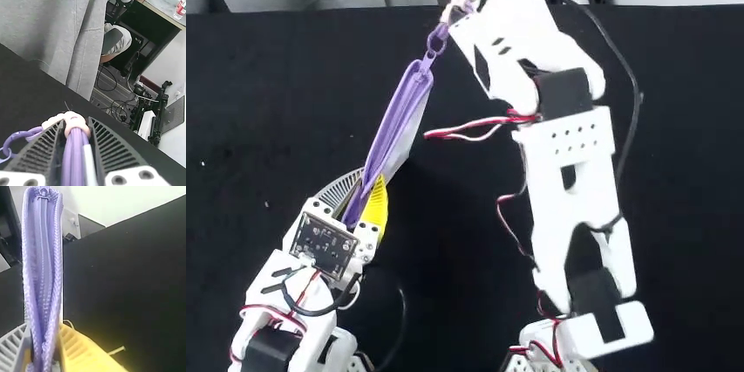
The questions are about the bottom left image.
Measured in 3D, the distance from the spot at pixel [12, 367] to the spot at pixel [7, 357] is 0.7 centimeters.
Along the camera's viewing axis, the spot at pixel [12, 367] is 9.3 centimeters out.
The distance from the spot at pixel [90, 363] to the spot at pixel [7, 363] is 3.2 centimeters.
